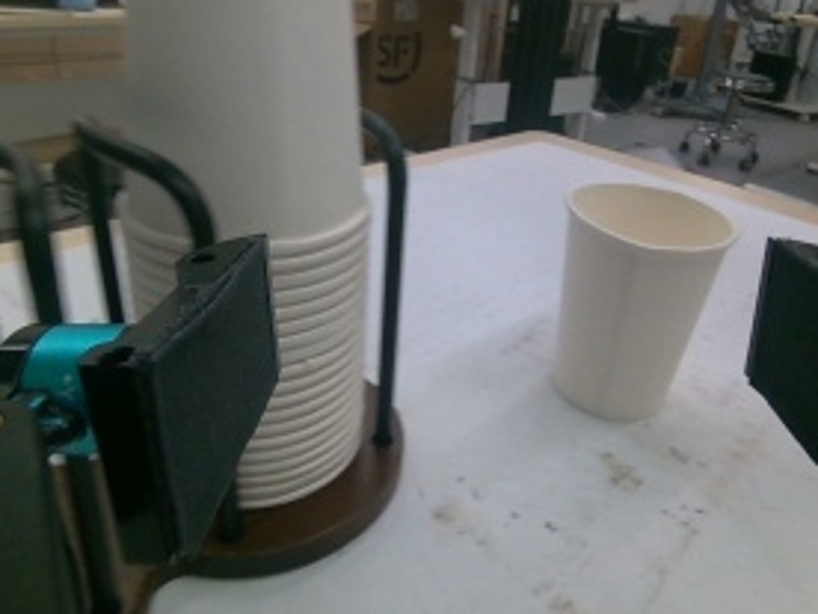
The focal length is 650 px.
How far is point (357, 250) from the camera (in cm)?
19.7
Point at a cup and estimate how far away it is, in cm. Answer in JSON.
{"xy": [612, 363], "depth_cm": 27.5}
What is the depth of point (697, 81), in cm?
437.7
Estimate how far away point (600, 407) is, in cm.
28.8
